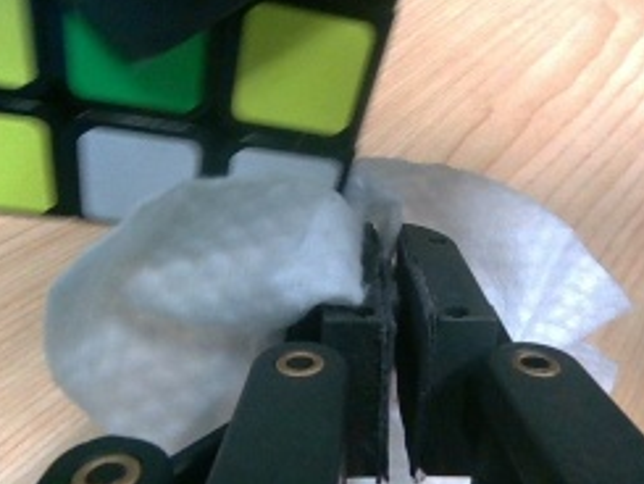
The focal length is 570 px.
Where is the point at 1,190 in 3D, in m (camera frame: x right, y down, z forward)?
(-0.041, -0.007, 0.074)

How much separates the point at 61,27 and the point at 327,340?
4.9cm

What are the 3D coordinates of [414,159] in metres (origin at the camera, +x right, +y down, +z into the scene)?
(0.034, -0.030, 0.211)

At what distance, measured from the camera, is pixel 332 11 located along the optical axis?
6.2 centimetres

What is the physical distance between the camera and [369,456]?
76mm

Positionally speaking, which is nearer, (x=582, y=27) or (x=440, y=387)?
(x=440, y=387)

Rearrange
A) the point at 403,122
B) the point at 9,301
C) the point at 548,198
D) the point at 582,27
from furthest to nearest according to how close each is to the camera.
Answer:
the point at 582,27
the point at 403,122
the point at 548,198
the point at 9,301

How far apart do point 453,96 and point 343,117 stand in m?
0.182

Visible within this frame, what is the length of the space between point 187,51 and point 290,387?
0.131ft

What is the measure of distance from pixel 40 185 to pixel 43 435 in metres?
0.086

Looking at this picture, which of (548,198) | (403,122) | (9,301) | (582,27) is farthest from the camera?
(582,27)

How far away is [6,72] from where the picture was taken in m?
0.064

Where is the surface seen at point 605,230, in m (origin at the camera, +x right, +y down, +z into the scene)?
(0.098, -0.004, 0.195)

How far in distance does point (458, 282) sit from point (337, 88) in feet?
0.112

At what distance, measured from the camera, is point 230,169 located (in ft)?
0.249

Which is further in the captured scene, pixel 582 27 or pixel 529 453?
pixel 582 27

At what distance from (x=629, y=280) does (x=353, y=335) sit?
14.0 centimetres

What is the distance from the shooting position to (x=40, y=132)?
7.0cm

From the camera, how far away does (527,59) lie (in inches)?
10.35

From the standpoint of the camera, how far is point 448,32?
272 millimetres

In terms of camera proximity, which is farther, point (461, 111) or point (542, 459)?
point (461, 111)

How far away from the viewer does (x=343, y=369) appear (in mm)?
69

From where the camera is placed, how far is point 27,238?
6.79 inches
